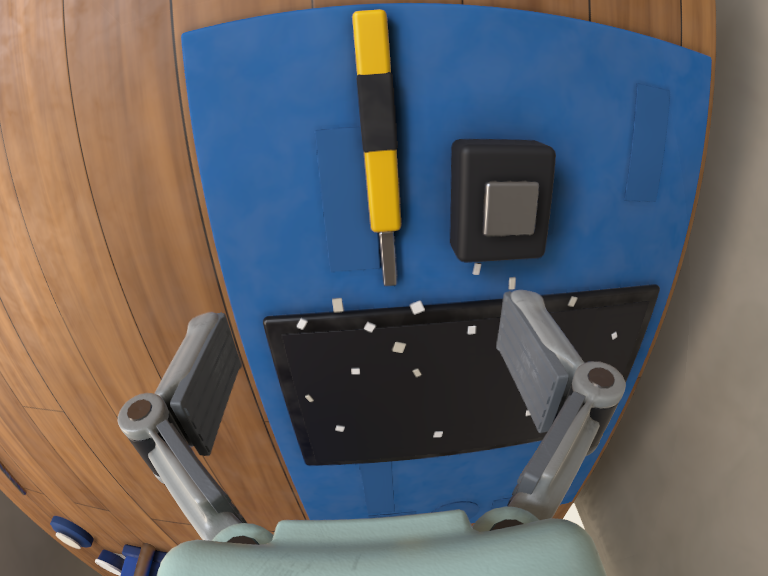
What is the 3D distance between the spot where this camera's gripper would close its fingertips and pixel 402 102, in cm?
24.8

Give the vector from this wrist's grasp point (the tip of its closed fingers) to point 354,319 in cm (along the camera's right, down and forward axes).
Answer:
(-2.4, 1.8, 26.6)

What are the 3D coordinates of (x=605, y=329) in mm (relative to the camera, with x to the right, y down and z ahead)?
(278, 52, 433)

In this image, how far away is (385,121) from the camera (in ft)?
0.999

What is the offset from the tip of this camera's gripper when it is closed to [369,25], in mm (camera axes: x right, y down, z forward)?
(-5, -225, 128)

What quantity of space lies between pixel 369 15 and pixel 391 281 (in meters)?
0.248

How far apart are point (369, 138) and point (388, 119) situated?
0.023m

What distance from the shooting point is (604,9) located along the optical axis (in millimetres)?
269

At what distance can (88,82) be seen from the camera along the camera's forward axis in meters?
0.270

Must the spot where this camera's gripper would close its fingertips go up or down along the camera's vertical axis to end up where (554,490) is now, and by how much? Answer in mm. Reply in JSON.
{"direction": "down", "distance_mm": 29}

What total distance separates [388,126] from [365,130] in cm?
2.0

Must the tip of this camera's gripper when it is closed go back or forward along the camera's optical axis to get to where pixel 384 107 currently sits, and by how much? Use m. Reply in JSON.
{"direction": "forward", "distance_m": 0.163}

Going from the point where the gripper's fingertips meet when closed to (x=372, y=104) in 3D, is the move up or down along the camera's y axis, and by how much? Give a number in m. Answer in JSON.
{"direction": "up", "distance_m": 0.166}

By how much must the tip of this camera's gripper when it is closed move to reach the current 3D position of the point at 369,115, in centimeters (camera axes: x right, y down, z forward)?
(-0.6, -15.8, 16.6)

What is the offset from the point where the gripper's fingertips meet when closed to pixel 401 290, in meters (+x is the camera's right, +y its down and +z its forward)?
(0.024, -0.012, 0.268)

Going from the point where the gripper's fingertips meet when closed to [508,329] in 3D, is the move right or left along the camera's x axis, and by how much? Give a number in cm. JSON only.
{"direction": "right", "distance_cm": 4.8}

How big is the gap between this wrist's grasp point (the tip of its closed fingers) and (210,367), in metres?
0.054

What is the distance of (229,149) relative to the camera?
318mm

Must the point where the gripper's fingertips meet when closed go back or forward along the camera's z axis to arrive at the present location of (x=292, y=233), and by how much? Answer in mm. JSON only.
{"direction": "forward", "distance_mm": 228}

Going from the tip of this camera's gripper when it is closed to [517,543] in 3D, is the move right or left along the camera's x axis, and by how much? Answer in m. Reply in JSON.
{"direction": "right", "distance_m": 0.026}
